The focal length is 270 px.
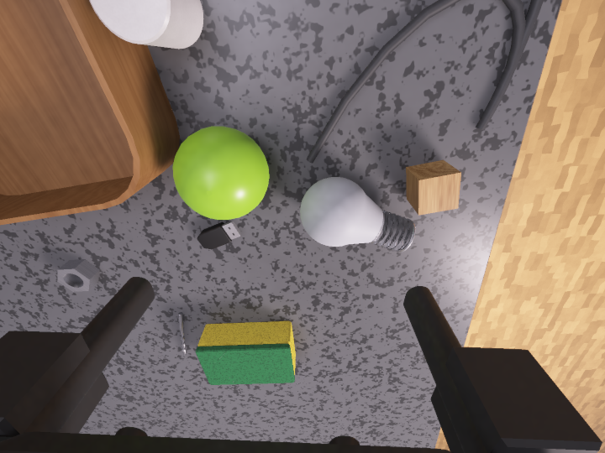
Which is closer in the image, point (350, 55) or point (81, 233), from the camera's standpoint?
point (350, 55)

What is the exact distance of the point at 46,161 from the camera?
0.626ft

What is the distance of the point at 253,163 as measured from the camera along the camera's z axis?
15.0cm

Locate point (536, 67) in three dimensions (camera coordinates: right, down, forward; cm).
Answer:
(14.0, -9.5, 16.1)

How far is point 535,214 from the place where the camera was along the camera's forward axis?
988 mm

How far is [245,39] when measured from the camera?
15.5 cm

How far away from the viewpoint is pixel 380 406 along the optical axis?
1.202 ft

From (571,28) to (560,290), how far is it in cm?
102.6

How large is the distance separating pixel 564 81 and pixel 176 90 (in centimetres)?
107.1

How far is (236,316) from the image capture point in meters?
0.277

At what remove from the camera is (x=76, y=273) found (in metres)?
0.231

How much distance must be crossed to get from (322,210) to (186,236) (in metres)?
0.128

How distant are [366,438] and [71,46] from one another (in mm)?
556

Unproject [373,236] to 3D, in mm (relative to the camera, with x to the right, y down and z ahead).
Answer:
(47, 6, 179)

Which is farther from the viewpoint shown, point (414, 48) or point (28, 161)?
point (28, 161)

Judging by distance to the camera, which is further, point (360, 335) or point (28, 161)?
point (360, 335)

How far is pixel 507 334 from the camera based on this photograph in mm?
1335
